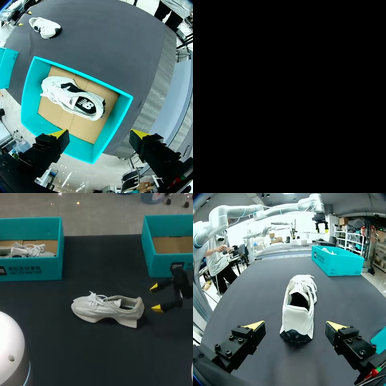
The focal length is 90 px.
Prompt: What's the depth to point (32, 137)?
a: 1.328 m
b: 2.823 m
Response: a

Prompt: If you stretched a string from point (159, 90) straight to point (95, 37), how long would it be?
a: 0.243 m
b: 0.142 m
c: 0.414 m
d: 0.705 m
Response: c

Prompt: Which sits closer to the camera, point (159, 90) or the teal cardboard shoebox at (116, 118), in this frame?
a: the teal cardboard shoebox at (116, 118)
b: point (159, 90)
Response: a

Prompt: Is point (39, 54) nearer the camera than point (165, 140), or is it the reverse?
a: point (165, 140)
b: point (39, 54)
Response: b

Prompt: Distance between point (32, 137) and the teal cardboard shoebox at (116, 118) please
a: 2.032 m
b: 1.029 m
c: 4.010 m
Response: a

Prompt: Find the depth of point (165, 116).
a: 2.421 m
b: 0.366 m
c: 1.290 m
d: 0.687 m
Response: b

Prompt: How much distance separates the camera from point (127, 32)?
a: 0.517 m
b: 1.313 m
c: 0.325 m
d: 0.824 m
Response: c

Prompt: How far off is point (95, 37) from whoever took this picture?
a: 0.338 m
b: 0.691 m
Response: a

